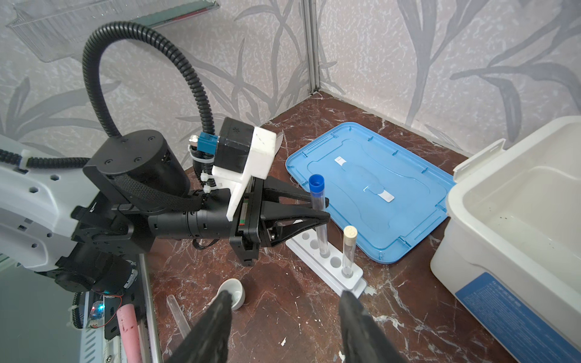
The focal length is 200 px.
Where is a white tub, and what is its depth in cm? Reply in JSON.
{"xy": [507, 259], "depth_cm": 18.4}
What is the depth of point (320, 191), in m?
0.21
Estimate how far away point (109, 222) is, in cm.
22.0
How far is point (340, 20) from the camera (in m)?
0.60
